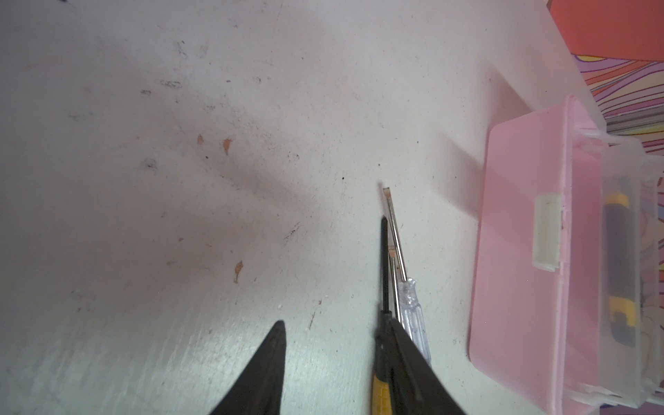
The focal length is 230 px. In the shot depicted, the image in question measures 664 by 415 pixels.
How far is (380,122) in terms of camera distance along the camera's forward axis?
0.605ft

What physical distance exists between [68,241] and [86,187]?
0.069ft

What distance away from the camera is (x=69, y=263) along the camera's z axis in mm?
94

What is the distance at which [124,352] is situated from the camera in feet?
0.334

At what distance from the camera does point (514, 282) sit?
0.211 metres

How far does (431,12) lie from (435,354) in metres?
0.301

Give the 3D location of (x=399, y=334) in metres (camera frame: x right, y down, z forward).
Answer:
(0.024, 0.044, 0.083)

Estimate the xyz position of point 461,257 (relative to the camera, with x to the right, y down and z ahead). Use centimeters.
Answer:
(12.9, 5.1, 23.6)

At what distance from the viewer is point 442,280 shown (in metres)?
0.220

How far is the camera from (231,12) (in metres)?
0.129

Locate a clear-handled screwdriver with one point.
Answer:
[412, 312]

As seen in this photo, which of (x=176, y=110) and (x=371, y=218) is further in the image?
(x=371, y=218)

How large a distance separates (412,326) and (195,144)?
7.45 inches

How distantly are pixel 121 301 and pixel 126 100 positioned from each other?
0.274 ft

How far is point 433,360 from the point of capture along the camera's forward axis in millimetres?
209

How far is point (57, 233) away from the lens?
9.2cm

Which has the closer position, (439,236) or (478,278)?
(439,236)

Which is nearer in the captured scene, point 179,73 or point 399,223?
point 179,73
